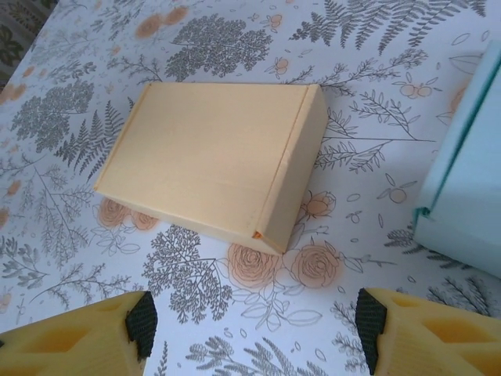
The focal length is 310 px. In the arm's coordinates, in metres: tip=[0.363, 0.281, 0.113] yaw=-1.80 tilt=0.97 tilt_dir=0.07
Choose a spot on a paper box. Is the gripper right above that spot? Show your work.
Paper box: pixel (211, 168)
Where the gripper would land: (323, 321)
Gap right in the picture ≈ -0.049 m
Gap up in the picture ≈ 0.088 m
Picture right, in the arm's axes = (cos(yaw), sin(yaw)) = (cos(-1.80), sin(-1.80)) = (-0.227, -0.974)
Picture up, in the arm's axes = (-sin(yaw), cos(yaw)) = (0.974, -0.227)
Move = gap right · picture right + gap up · picture up = -0.049 · (-0.227, -0.974) + 0.088 · (0.974, -0.227) = (0.097, 0.028) m
Goal = tip + move = (0.363, 0.281) + (0.097, 0.028) = (0.460, 0.309) m
Length of the move = √(0.097² + 0.028²) = 0.101 m
Lined up (within 0.02 m)? 0.101 ≥ 0.02, so no
